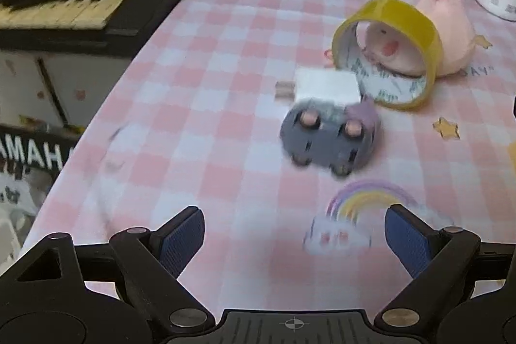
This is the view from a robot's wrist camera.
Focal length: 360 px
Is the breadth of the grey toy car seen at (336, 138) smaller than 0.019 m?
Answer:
No
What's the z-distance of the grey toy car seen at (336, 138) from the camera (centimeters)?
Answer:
23.0 cm
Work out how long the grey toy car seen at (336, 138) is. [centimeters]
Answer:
6.4 cm
